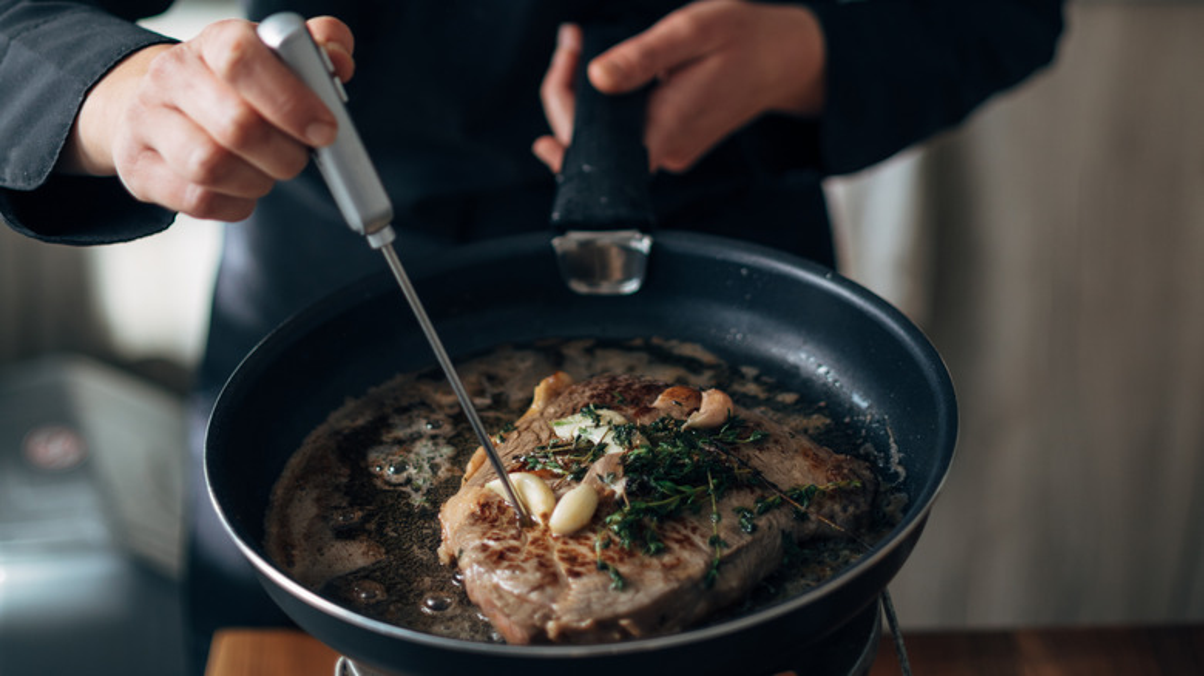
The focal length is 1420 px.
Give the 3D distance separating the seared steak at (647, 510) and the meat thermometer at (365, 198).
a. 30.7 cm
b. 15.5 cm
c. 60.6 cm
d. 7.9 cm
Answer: b.
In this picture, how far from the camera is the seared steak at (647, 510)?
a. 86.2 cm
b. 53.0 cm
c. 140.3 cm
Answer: b.
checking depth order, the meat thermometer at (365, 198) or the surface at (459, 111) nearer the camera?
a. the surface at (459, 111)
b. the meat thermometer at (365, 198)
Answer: b.
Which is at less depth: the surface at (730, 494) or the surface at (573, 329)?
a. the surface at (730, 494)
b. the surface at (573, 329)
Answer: a.
